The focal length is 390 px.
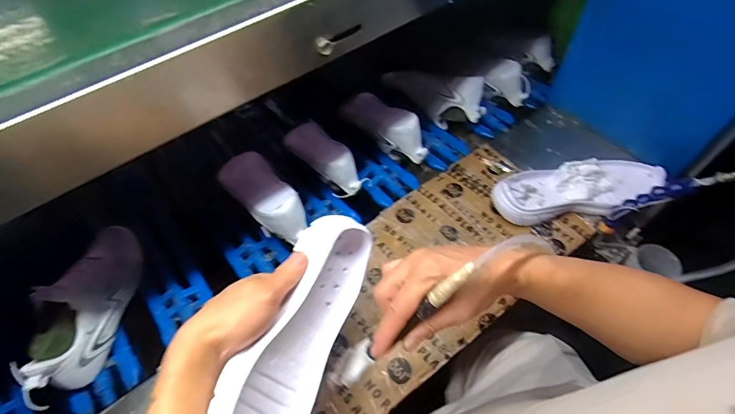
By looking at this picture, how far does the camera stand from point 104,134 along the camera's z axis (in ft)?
1.809

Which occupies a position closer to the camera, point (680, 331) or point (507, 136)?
point (680, 331)

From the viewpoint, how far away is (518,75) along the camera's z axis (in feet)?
2.747

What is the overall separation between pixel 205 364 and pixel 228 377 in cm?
2.4

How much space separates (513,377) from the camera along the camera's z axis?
0.600 meters

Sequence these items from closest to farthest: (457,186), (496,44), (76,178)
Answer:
1. (76,178)
2. (457,186)
3. (496,44)

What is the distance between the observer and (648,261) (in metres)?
0.681

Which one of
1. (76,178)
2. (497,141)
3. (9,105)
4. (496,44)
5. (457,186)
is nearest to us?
(9,105)

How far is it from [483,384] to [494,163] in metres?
0.386

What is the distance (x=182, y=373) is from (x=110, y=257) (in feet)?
1.453

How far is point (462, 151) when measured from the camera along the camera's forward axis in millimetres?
837

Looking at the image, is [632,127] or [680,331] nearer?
[680,331]

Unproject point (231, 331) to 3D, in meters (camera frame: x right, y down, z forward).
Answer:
(-0.113, 0.103, 0.325)

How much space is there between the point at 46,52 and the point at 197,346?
287 millimetres

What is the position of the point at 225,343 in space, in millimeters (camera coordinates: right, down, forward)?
(-117, 113, 323)

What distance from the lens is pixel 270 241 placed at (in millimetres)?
706

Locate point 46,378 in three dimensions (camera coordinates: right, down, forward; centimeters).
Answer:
(-41.4, 22.1, 50.6)

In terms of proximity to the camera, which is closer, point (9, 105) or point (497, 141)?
point (9, 105)

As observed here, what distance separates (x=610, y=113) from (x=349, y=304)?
0.830m

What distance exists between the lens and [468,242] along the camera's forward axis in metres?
0.654

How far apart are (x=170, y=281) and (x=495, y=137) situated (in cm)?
68.8

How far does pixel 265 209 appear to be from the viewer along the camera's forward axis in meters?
0.620

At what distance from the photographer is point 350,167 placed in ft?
2.294
